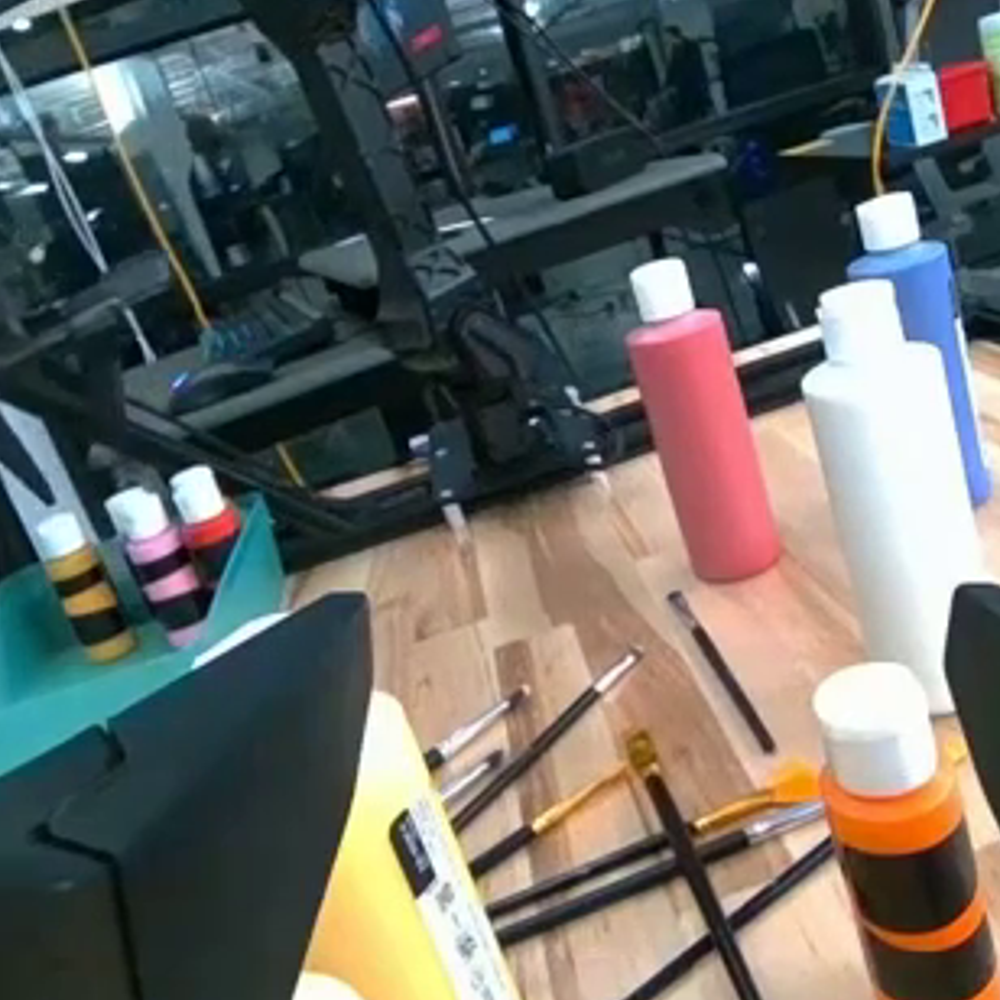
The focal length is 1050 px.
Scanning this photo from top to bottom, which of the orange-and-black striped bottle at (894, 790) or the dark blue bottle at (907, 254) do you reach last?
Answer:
The orange-and-black striped bottle.
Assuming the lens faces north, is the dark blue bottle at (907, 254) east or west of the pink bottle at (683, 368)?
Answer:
East.
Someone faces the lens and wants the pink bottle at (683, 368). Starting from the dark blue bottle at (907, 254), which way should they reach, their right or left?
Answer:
Right.
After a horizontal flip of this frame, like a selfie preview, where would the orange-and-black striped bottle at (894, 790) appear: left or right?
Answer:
Left.
